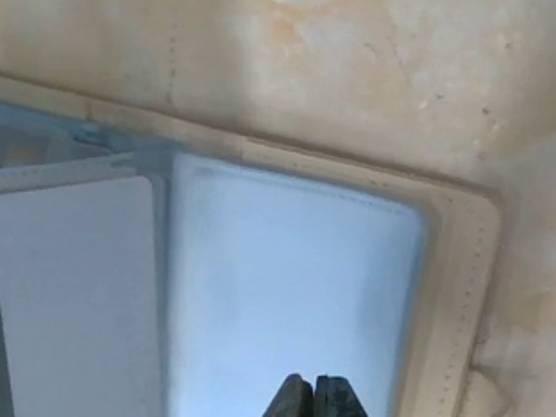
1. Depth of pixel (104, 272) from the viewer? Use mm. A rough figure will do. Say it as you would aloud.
one hundred seventy-seven millimetres
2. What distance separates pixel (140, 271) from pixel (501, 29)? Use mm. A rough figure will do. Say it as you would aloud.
ninety-five millimetres
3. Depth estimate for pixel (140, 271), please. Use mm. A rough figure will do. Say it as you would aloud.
one hundred eighty-two millimetres
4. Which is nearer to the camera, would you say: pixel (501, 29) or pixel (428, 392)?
pixel (501, 29)
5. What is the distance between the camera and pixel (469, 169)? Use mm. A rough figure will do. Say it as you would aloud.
one hundred sixty millimetres
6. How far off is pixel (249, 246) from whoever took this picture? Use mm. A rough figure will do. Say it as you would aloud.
one hundred seventy-eight millimetres
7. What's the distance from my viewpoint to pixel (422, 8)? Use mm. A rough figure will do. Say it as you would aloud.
one hundred fifty-six millimetres
